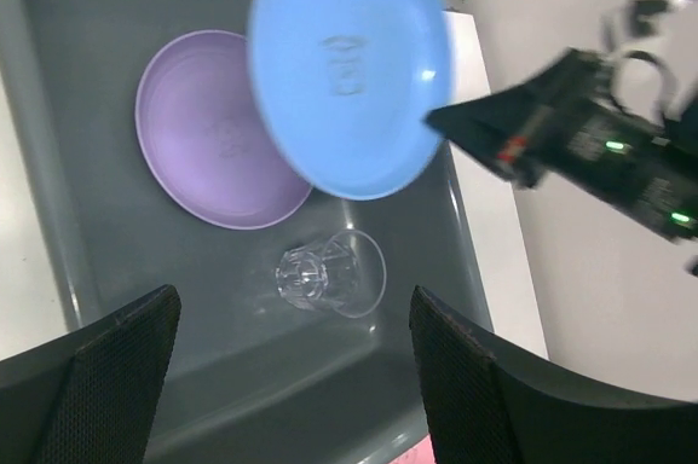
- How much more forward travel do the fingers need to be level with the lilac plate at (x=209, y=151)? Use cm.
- 27.6 cm
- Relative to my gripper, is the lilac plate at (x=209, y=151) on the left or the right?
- Left
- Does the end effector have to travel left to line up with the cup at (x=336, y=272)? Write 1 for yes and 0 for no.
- 0
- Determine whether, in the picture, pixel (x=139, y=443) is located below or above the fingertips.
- Below
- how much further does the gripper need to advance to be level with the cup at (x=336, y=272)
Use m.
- 0.239 m
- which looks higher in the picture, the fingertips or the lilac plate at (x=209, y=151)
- The lilac plate at (x=209, y=151)
